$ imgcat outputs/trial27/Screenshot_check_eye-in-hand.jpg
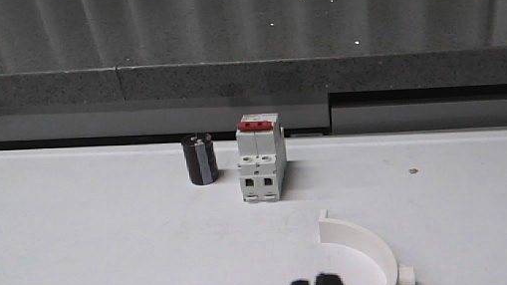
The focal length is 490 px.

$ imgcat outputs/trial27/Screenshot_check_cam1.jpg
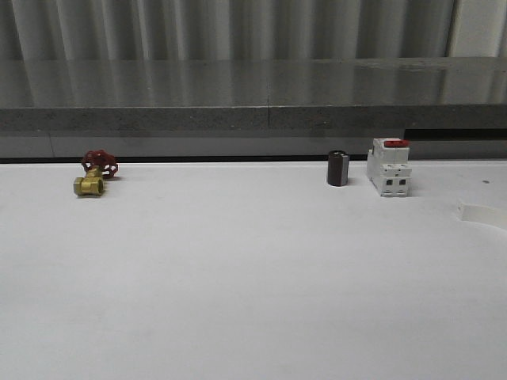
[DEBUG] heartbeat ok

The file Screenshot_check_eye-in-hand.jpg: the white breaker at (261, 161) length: 0.084 meters
